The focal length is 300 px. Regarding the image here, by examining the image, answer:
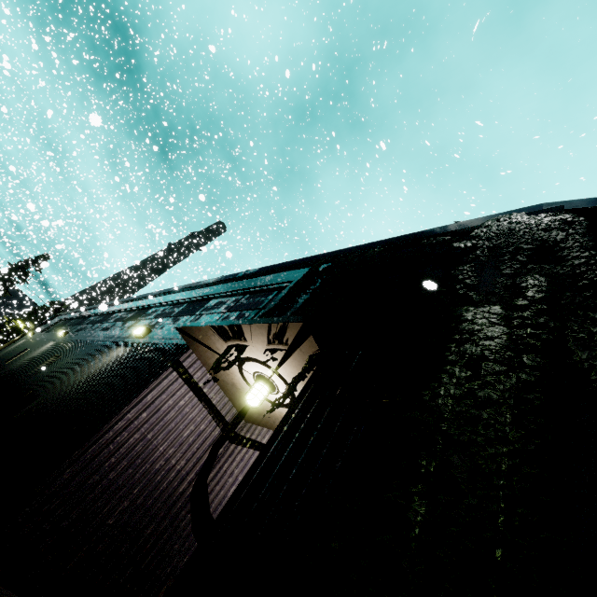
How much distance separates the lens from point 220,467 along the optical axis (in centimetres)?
541

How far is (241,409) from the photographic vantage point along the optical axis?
5.88 metres

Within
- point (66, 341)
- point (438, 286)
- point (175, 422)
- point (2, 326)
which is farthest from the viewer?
point (2, 326)

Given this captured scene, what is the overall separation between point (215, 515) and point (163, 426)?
62.5 inches

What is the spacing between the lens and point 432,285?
263 centimetres

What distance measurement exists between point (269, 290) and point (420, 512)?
215 inches

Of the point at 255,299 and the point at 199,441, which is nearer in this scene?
the point at 199,441

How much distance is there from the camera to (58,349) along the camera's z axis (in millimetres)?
11242

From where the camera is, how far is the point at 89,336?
35.2 ft

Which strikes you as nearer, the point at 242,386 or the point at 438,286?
the point at 438,286

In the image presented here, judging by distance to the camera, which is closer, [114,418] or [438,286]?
[438,286]

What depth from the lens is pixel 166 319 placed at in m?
8.52

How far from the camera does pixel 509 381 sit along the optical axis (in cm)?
181

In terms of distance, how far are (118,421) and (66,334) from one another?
11873mm

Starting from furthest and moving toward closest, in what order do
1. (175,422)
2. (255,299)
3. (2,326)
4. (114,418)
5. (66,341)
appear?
(2,326) → (66,341) → (255,299) → (175,422) → (114,418)

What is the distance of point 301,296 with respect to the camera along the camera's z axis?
16.6 ft

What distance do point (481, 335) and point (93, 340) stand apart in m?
11.2

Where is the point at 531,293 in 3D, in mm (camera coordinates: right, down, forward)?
(1812, -40, 2324)

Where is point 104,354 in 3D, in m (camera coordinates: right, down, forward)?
(-5.01, 1.44, 7.73)

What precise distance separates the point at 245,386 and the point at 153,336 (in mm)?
3340

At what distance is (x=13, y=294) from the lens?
179ft

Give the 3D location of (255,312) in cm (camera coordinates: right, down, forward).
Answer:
(-86, 29, 592)

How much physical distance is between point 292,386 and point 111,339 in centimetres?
789
